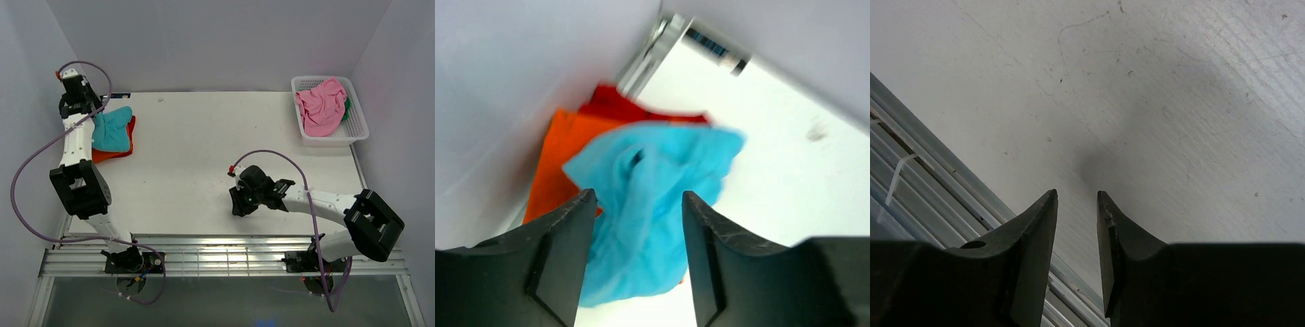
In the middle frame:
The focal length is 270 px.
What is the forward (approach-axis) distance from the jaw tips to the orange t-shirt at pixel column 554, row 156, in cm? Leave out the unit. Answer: 11.2
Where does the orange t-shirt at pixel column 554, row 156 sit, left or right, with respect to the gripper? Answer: left
